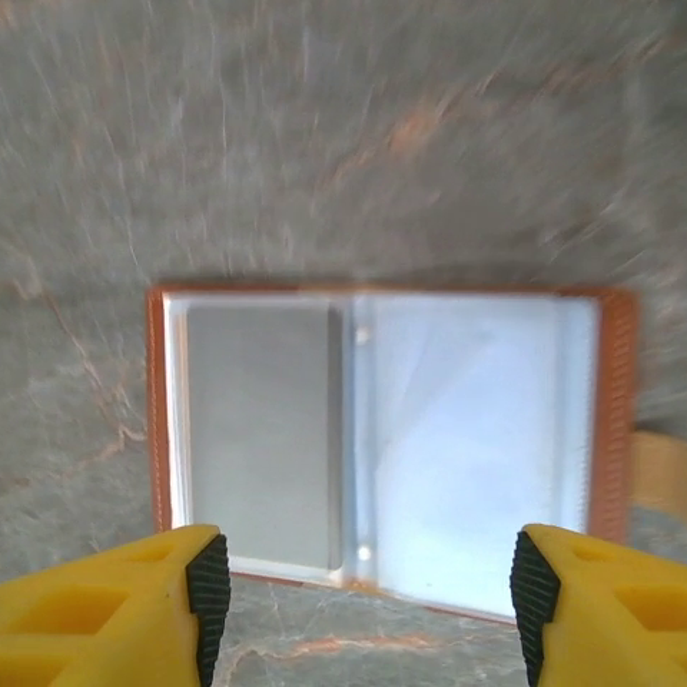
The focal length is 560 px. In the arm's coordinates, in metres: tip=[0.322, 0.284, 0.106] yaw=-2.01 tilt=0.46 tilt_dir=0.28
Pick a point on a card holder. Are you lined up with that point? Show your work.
Card holder: at (477, 445)
Spot straight below the gripper: (449, 427)
Error right in the picture ~ 0.008 m
Error up in the picture ~ -0.005 m
Picture right, in the arm's axes = (cos(yaw), sin(yaw)) = (cos(-2.01), sin(-2.01)) = (-0.425, -0.905)
Picture up, in the arm's axes = (-sin(yaw), cos(yaw)) = (0.905, -0.425)
Move = error right * picture right + error up * picture up = 0.008 * (-0.425, -0.905) + (-0.005) * (0.905, -0.425) = (-0.008, -0.005) m
Goal = tip + move = (0.322, 0.284) + (-0.008, -0.005) = (0.314, 0.279) m
Length of the move = sqrt((-0.008)**2 + (-0.005)**2) = 0.009 m
Lined up (within 0.02 m)? 0.009 < 0.02, so yes
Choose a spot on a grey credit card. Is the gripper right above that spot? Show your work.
Grey credit card: at (259, 437)
Spot straight below the gripper: (449, 427)
Error right in the picture ~ -0.062 m
Error up in the picture ~ -0.008 m
Picture right, in the arm's axes = (cos(yaw), sin(yaw)) = (cos(-2.01), sin(-2.01)) = (-0.425, -0.905)
Picture up, in the arm's axes = (-sin(yaw), cos(yaw)) = (0.905, -0.425)
Move = error right * picture right + error up * picture up = -0.062 * (-0.425, -0.905) + (-0.008) * (0.905, -0.425) = (0.019, 0.060) m
Goal = tip + move = (0.322, 0.284) + (0.019, 0.060) = (0.341, 0.344) m
Length of the move = sqrt(0.019**2 + 0.060**2) = 0.063 m
Lined up (within 0.02 m)? 0.063 >= 0.02, so no
